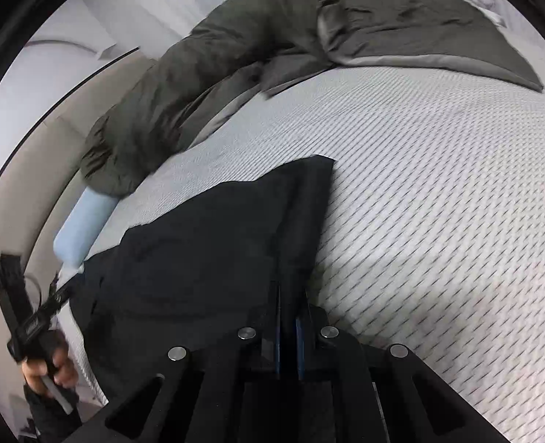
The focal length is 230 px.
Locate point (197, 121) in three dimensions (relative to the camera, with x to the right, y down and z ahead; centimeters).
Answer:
(-21.5, -28.2, 56.7)

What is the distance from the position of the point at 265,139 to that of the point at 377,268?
28.9cm

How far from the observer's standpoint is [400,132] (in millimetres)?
197

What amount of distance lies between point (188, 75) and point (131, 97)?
231mm

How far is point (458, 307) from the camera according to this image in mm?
87

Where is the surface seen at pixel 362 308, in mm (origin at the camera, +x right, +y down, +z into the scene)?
(54, 52, 120)

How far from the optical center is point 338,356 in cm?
6.2

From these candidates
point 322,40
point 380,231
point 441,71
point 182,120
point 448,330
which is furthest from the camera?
point 182,120

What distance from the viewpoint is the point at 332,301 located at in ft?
0.438

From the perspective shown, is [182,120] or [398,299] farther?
[182,120]

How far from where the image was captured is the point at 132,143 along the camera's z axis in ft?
1.921

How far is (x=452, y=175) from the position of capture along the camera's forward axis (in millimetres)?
136

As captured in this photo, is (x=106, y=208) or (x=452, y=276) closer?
(x=452, y=276)

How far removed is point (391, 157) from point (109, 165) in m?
0.881

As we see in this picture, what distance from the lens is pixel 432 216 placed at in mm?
129

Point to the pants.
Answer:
(209,245)

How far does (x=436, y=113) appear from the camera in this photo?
0.605 feet

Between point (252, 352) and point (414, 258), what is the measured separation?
0.111 metres
